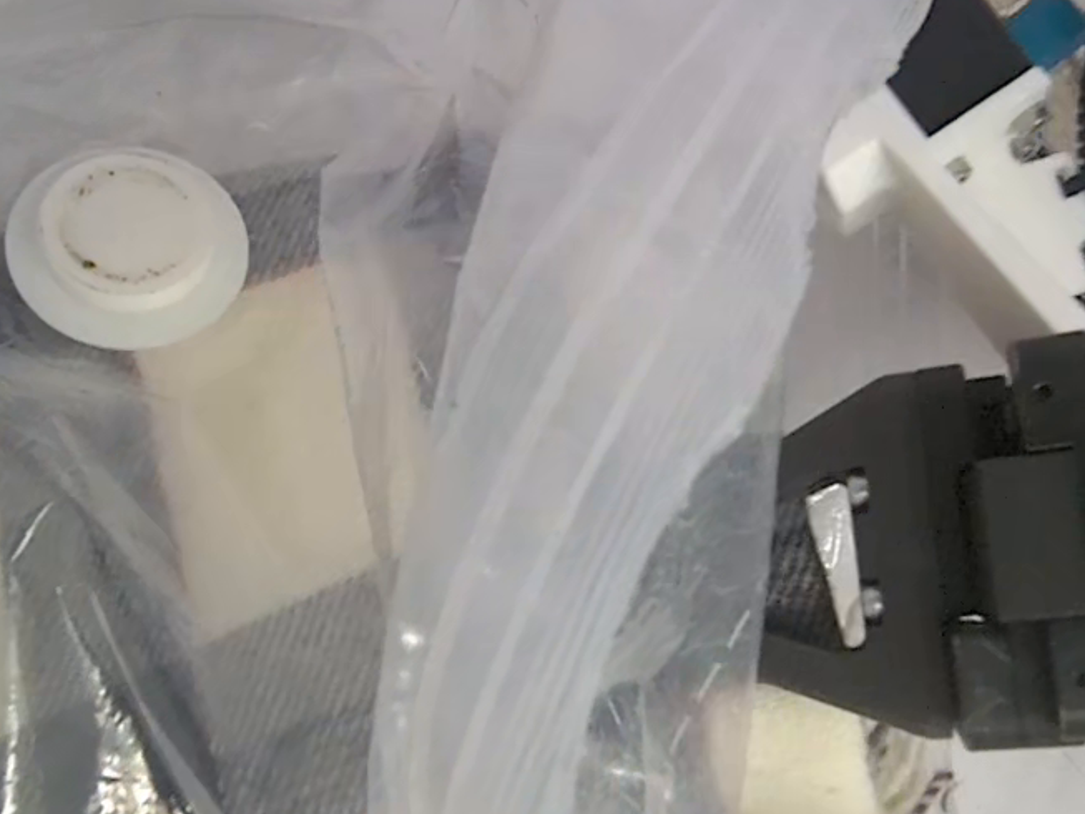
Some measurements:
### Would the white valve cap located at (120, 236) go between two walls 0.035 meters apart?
no

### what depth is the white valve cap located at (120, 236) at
around 326 millimeters

